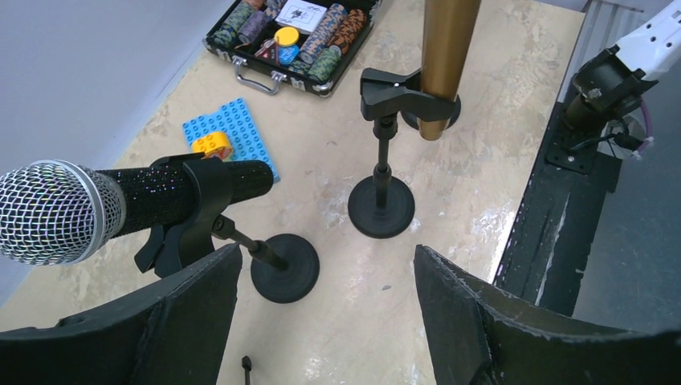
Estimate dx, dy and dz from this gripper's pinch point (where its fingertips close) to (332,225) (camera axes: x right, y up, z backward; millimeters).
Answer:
(-14, -26, -425)

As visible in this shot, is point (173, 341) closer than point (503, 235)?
Yes

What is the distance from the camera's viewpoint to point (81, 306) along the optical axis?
0.561 metres

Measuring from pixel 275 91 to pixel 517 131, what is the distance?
0.456 metres

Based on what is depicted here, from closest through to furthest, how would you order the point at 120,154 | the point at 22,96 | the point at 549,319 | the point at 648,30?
the point at 549,319 → the point at 648,30 → the point at 22,96 → the point at 120,154

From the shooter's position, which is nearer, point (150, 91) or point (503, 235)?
point (503, 235)

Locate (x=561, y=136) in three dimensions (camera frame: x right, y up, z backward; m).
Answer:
(0.368, 0.100, -0.584)

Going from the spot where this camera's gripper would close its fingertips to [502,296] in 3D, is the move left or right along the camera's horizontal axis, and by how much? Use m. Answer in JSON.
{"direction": "right", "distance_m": 0.049}

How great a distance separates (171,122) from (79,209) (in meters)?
0.591

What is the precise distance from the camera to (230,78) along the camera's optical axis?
70.8 centimetres

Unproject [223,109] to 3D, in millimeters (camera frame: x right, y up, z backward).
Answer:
(-232, 164, -654)

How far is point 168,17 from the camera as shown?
0.675 metres

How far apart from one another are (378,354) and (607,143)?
51.1 centimetres

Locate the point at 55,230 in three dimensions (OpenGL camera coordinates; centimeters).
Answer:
(-12.8, -1.5, -15.1)

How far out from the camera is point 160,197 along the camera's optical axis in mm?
210

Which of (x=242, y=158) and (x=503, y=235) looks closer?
(x=503, y=235)

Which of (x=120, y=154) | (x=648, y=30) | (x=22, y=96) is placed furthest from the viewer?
(x=120, y=154)

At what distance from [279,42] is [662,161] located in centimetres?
71.3

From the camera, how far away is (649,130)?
0.568m

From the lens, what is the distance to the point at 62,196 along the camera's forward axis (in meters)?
0.154

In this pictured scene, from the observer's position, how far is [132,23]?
2.027ft

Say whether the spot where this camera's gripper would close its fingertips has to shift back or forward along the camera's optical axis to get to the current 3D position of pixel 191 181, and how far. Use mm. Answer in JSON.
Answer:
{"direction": "forward", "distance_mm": 85}

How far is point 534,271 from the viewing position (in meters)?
0.514

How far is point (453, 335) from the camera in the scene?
0.097 m

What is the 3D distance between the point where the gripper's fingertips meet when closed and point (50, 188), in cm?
12.7

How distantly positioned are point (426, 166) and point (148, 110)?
0.561 meters

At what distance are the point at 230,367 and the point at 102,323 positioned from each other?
0.510 meters
